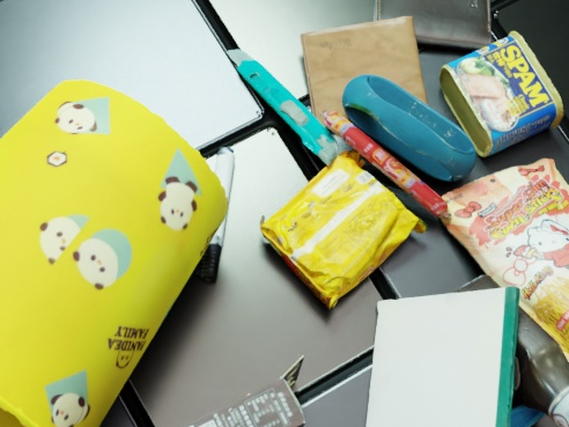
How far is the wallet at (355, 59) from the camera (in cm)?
104.5
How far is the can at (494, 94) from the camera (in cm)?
104.0
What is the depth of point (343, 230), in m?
0.963
